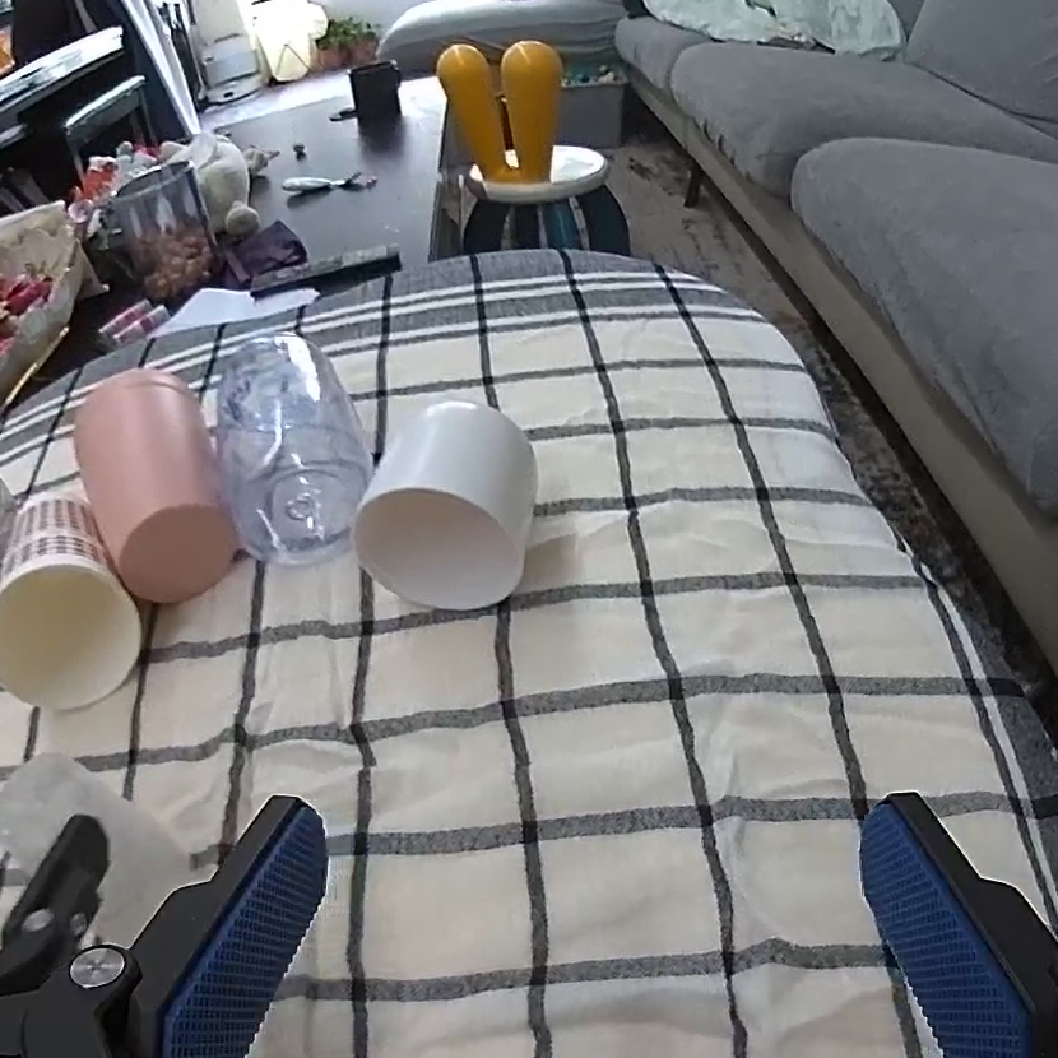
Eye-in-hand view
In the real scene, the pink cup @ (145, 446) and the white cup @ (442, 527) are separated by 6.2 inches, point to point.
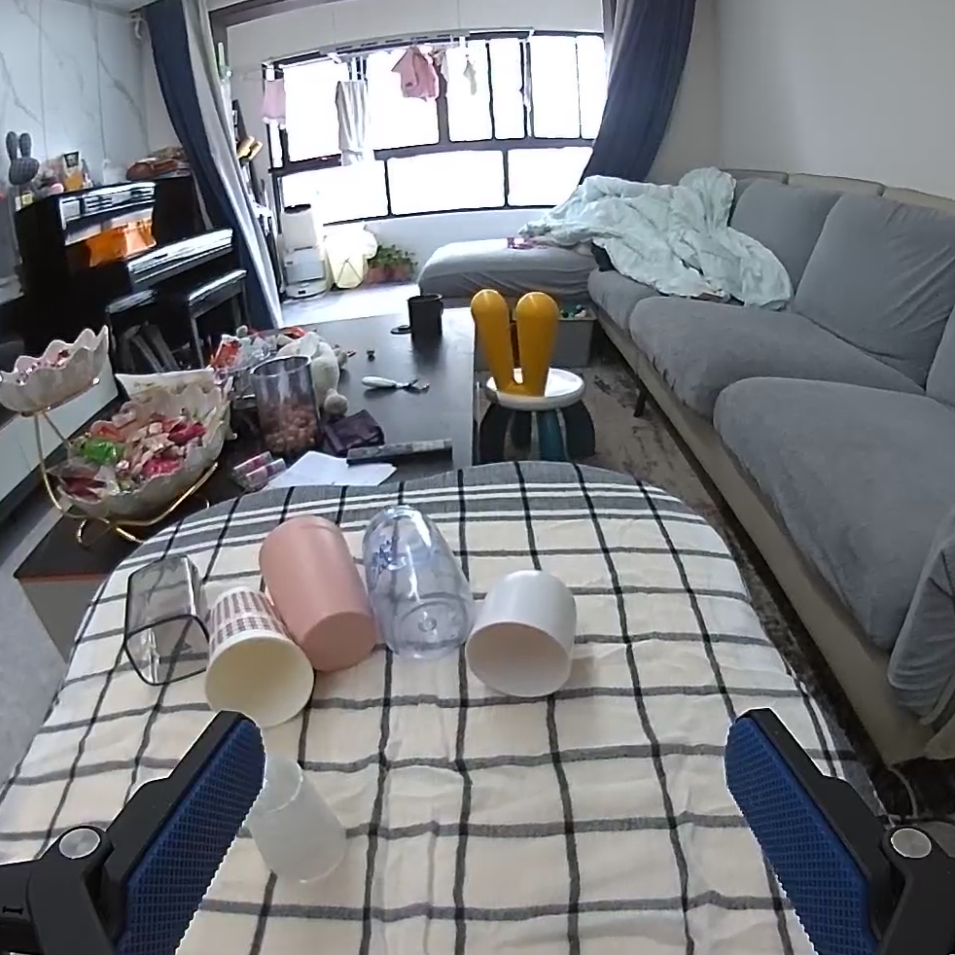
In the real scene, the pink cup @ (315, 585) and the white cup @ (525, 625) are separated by 6.0 inches, point to point.
